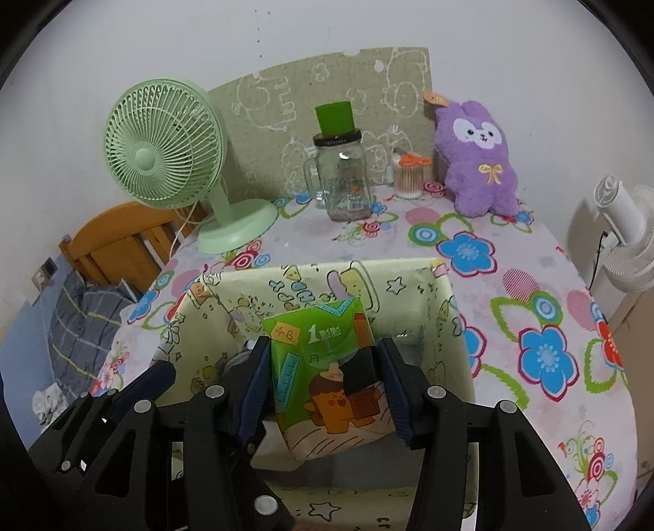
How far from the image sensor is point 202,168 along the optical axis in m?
0.29

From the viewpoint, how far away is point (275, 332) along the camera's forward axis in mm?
119

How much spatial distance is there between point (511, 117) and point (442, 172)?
211mm

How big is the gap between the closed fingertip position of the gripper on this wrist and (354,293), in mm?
59

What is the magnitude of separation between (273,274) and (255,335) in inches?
3.25

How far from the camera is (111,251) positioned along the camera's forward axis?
2.203 ft

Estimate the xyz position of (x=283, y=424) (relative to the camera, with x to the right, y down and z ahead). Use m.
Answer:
(-0.020, 0.067, 0.103)

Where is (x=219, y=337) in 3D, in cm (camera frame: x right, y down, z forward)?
(-9.4, 5.1, 20.5)

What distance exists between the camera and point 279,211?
0.48 meters

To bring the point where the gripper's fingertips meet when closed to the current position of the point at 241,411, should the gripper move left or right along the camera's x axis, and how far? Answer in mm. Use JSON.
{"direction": "left", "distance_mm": 28}

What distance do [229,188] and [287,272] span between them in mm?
452

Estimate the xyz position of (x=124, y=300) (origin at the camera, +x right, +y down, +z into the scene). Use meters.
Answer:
(-0.731, 0.074, 0.703)

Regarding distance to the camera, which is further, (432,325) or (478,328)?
(478,328)

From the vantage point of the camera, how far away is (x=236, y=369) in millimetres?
92

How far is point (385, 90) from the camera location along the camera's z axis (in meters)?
0.35

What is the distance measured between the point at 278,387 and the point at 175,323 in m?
0.11

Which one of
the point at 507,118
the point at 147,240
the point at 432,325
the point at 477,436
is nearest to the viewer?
the point at 477,436

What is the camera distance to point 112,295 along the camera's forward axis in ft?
2.27

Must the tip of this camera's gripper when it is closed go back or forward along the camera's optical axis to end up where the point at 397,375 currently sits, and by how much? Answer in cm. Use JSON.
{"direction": "back", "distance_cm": 4.0}

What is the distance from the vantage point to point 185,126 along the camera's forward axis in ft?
0.78

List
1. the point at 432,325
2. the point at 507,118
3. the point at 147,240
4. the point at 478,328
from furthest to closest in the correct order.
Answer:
the point at 147,240 → the point at 507,118 → the point at 478,328 → the point at 432,325

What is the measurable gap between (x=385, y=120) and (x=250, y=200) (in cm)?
31.6

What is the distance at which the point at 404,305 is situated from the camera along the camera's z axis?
0.18 metres

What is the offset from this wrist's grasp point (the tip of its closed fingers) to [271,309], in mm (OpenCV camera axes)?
(-44, -12, 71)

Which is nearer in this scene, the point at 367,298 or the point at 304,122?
the point at 367,298

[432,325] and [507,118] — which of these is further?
[507,118]

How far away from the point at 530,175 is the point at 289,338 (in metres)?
0.61
